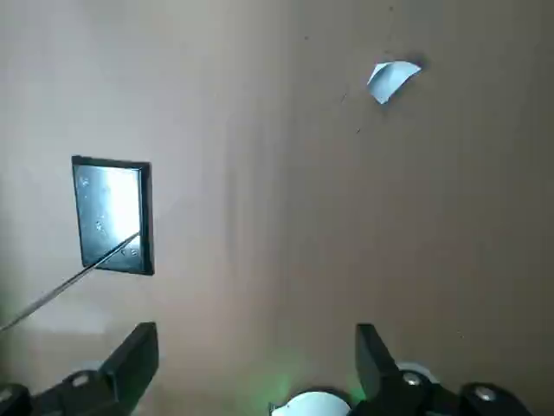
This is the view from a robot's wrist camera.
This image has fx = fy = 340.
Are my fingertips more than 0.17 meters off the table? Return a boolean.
True.

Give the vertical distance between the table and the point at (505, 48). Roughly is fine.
0.00 meters.

